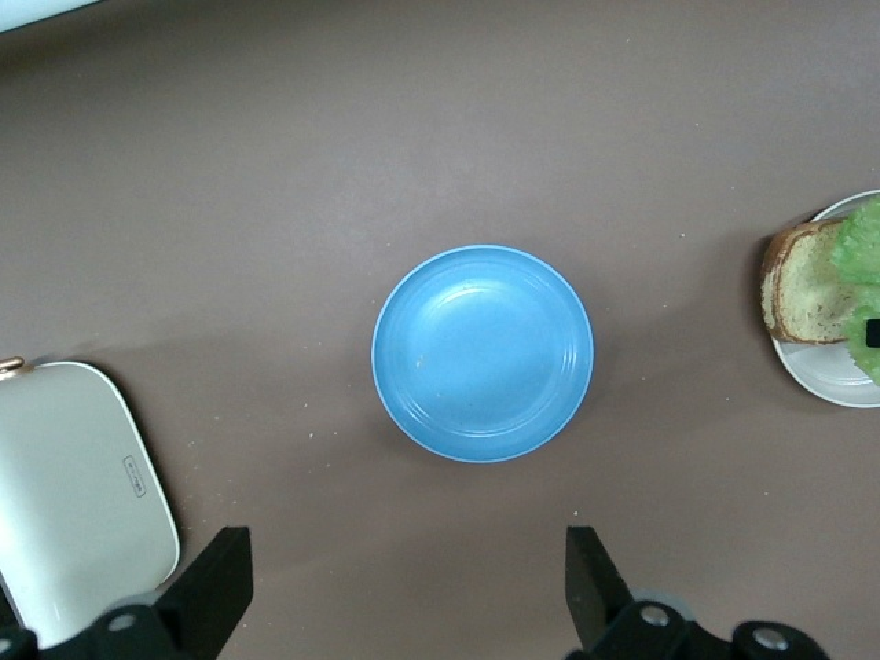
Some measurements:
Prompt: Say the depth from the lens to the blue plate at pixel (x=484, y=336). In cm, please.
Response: Close to 48.9 centimetres.

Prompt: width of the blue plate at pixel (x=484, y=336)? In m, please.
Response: Maybe 0.198 metres.

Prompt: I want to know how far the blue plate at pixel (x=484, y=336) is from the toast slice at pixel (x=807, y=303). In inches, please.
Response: 11.0 inches

